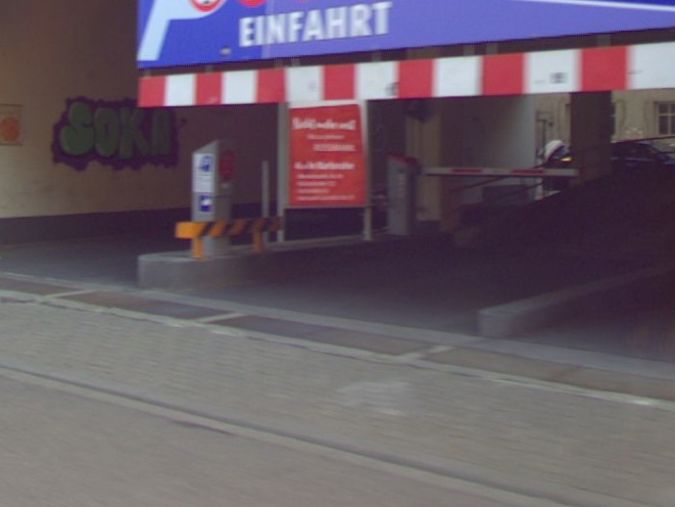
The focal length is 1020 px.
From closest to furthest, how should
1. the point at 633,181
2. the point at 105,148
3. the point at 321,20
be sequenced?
the point at 321,20, the point at 105,148, the point at 633,181

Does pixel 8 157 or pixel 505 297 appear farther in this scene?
pixel 8 157

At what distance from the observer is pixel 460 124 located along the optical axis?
596 inches

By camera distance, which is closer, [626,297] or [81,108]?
[626,297]

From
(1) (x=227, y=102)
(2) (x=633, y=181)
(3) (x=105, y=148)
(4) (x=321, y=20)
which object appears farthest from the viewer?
(2) (x=633, y=181)

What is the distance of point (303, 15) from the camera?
8.72 meters

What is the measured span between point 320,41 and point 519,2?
1.92 metres

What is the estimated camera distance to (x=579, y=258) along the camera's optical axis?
1352 centimetres

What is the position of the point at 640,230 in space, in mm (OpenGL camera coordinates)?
(4487, 352, -15352)

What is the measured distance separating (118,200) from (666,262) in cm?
904

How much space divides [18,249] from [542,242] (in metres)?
7.79

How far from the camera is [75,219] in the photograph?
1669cm

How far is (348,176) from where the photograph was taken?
13.3 m

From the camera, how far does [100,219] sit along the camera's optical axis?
56.1ft

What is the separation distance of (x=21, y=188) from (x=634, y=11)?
11.4m

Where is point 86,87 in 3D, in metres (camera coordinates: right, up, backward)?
(-4.19, 2.68, -16.62)

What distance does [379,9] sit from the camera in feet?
27.0

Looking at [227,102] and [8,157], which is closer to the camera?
[227,102]

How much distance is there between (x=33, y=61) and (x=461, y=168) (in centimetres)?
690

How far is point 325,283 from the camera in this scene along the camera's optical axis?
11.4 m

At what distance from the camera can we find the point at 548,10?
7.29 metres

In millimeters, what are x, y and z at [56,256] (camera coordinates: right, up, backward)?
(-3990, -31, -14458)

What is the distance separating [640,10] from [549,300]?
391 cm
